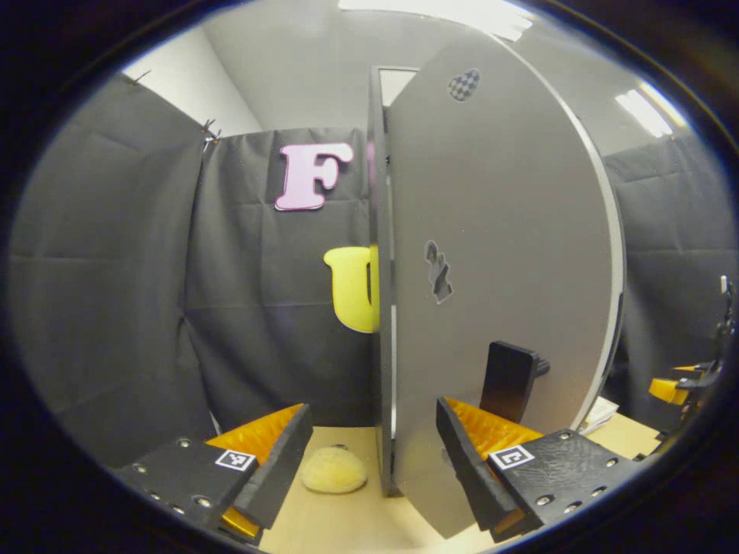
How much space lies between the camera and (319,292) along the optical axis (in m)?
0.762

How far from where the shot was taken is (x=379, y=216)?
312 mm

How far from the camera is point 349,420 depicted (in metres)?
0.722

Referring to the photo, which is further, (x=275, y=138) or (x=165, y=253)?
(x=275, y=138)

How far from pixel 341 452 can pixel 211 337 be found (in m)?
0.569

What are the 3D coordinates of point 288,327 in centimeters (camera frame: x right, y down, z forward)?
(-25.5, 18.0, 73.0)

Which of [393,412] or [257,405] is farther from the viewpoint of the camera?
[257,405]

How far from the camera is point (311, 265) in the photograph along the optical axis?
768 millimetres

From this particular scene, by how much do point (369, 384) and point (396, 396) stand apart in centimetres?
45.3

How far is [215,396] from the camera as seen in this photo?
645 millimetres

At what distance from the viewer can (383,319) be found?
320 millimetres

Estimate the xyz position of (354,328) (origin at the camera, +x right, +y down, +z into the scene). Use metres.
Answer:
(-0.047, 0.186, 0.759)

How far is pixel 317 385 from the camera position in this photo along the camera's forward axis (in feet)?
2.374

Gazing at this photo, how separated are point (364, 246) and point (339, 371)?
47.1 cm

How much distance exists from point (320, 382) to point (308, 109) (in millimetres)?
2016

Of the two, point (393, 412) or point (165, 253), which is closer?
point (393, 412)

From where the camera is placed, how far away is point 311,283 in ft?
2.497
